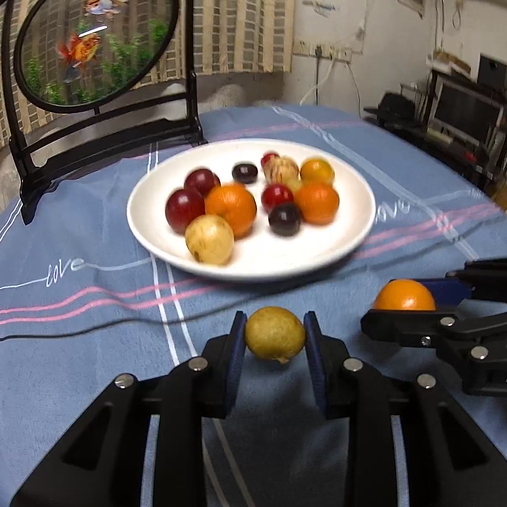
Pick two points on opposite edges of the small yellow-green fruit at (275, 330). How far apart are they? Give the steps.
True size ≈ 2.5 cm
Edges: (269, 360), (281, 307)
Apparent size = √((281 − 269)² + (360 − 307)²) = 54 px
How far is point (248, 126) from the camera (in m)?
0.445
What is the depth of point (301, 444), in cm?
11.0
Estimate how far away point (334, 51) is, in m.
0.889
